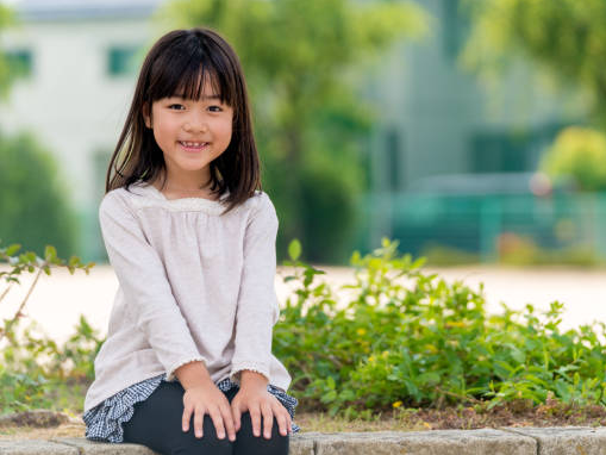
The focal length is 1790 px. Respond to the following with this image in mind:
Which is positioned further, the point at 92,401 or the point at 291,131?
the point at 291,131

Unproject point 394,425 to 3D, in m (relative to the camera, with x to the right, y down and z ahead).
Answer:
(0.29, 0.62, 5.58)

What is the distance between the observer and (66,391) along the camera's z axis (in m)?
6.70

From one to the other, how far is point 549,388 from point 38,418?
1.66m

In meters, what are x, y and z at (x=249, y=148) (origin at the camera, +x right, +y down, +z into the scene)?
(-0.16, -0.23, 5.18)

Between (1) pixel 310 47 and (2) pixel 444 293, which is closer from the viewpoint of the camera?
(2) pixel 444 293

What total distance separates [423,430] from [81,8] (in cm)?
4110

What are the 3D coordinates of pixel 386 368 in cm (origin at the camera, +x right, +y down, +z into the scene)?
(28, 47, 591)

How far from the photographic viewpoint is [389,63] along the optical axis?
42.7 metres

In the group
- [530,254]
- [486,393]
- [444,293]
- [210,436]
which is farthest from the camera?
[530,254]

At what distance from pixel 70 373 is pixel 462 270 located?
2023 centimetres

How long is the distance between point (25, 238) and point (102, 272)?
3683mm

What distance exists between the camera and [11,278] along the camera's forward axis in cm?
576

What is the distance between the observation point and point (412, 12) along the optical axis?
110 feet

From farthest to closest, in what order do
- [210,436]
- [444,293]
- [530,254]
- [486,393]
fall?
[530,254] → [444,293] → [486,393] → [210,436]

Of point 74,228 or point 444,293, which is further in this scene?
point 74,228

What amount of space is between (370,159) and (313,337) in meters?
39.2

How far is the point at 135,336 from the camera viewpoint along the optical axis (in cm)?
480

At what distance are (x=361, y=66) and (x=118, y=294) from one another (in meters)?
27.8

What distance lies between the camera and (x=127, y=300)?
4792 mm

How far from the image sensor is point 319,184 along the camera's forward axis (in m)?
31.7

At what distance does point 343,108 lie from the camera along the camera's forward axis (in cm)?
3943

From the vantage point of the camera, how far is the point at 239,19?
29771mm
